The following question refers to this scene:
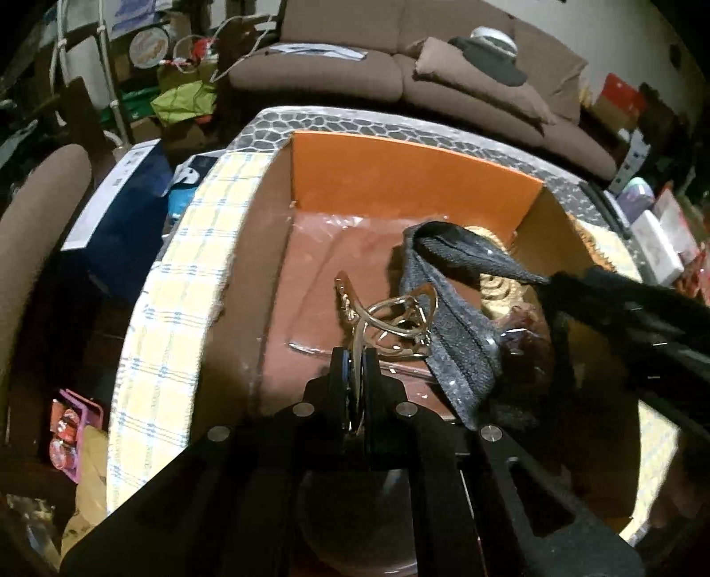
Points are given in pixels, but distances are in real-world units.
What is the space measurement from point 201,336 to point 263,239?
0.300 ft

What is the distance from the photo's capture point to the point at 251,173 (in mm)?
287

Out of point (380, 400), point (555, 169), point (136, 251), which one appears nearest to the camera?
point (380, 400)

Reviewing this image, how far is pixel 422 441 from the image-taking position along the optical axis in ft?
0.210

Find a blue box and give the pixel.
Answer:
(116, 213)

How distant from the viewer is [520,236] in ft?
0.806

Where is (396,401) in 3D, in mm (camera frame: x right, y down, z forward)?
(14, 38, 85)

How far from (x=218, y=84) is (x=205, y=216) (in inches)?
35.58

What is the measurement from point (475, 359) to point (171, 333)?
0.214 m

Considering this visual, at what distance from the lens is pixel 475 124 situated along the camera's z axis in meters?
0.785

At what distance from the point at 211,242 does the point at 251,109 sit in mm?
870

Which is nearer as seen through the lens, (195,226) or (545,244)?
(545,244)

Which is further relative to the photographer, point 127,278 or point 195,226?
point 127,278

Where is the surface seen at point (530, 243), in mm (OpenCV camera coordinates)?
(178, -43, 232)

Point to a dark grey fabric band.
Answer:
[452,310]

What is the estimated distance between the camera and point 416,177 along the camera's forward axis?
21.2 centimetres

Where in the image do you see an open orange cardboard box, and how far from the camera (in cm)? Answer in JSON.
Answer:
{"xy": [400, 176], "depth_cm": 21.1}

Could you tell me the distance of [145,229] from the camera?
57.2 centimetres

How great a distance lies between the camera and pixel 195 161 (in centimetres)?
67.3

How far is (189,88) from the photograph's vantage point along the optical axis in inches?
28.09
